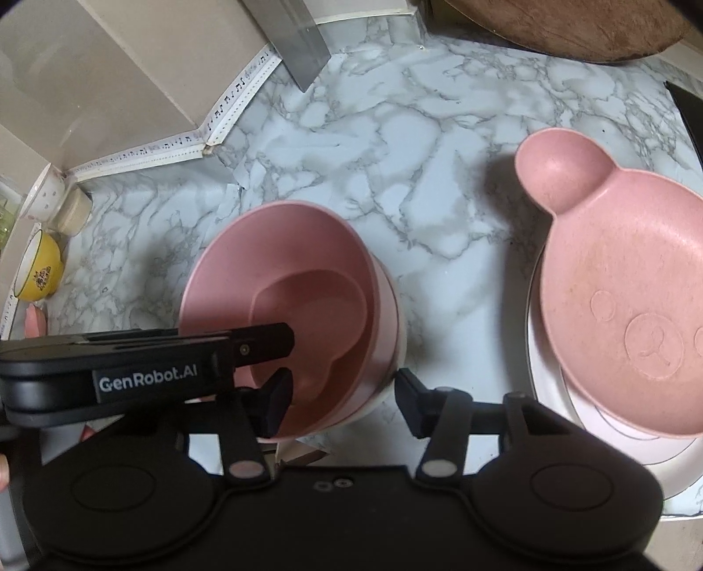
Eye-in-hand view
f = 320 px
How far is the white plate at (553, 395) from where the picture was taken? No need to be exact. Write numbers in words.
Fourteen centimetres
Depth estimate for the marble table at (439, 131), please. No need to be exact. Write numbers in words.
Twenty-five centimetres
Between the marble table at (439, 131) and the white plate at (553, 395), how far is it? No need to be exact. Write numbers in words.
Twenty-three centimetres
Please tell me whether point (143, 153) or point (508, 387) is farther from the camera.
Point (143, 153)
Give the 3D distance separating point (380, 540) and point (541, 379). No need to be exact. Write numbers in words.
Fourteen centimetres
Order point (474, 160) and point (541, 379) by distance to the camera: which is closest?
Point (541, 379)
